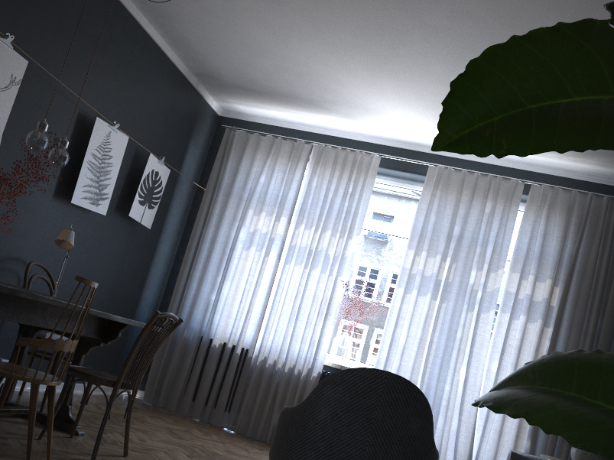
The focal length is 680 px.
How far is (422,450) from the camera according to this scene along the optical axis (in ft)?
7.97

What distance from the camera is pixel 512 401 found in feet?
1.67

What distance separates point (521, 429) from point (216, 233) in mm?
3226

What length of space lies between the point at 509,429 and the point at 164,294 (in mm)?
3418

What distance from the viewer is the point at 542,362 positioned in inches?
22.2

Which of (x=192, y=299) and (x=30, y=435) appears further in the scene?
(x=192, y=299)

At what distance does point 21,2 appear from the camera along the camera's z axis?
13.7 feet

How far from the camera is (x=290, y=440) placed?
2484mm

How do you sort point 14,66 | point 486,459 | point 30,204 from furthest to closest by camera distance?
point 486,459
point 30,204
point 14,66

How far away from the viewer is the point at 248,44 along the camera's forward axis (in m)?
5.34

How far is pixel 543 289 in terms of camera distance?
5.63m

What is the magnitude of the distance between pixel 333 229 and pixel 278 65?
1.54 meters

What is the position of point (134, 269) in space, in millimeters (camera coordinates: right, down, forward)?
(-1555, 355, 6056)

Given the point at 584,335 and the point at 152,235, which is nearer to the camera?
the point at 584,335

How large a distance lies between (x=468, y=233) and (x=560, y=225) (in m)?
0.75

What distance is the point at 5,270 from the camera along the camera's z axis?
14.8 ft

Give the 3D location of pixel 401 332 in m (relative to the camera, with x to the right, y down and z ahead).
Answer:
(0.81, 0.88, 5.81)

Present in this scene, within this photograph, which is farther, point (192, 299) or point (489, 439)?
point (192, 299)

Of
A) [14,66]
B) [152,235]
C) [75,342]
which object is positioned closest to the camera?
[75,342]

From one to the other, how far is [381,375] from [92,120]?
3.54 meters

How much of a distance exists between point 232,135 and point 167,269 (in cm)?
147

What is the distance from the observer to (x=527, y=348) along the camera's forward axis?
18.2 ft

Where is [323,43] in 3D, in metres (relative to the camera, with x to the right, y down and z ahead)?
(0.12, -1.34, 4.98)
